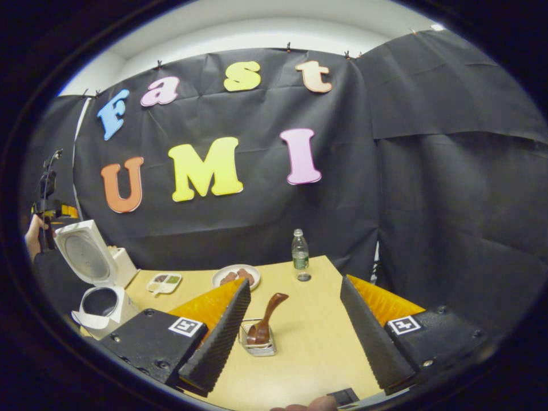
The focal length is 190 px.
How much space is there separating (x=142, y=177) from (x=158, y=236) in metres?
0.347

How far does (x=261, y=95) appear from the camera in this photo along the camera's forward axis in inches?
32.02

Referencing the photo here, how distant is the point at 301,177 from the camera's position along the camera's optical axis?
872 millimetres

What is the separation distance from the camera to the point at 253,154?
2.793 ft

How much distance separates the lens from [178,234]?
2.682 feet

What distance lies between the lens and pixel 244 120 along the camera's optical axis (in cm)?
82.6

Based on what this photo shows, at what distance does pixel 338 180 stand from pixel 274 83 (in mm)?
720

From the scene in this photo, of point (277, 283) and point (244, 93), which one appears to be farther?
point (244, 93)

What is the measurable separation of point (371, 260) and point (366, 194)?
1.598 feet

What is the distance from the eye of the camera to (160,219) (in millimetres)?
795

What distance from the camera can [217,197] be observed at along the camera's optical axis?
84.4 centimetres

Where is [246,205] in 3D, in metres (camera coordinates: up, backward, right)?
(0.002, -0.858, -0.131)

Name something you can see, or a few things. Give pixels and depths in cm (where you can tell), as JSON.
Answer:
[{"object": "open rice cooker", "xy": [100, 305]}, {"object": "small divided dish", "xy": [163, 282], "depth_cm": 63.8}, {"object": "wooden table", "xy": [314, 337], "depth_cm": 35.2}, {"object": "small chopstick holder", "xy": [260, 349]}, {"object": "water bottle", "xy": [299, 254]}, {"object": "brown wooden spoon", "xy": [275, 302], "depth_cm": 33.4}]

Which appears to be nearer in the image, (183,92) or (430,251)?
(430,251)

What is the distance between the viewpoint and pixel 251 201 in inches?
33.85

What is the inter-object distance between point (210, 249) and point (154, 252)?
338mm

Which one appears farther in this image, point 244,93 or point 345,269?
point 345,269

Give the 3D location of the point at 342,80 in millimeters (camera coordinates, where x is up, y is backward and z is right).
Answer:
(883, -812, 390)
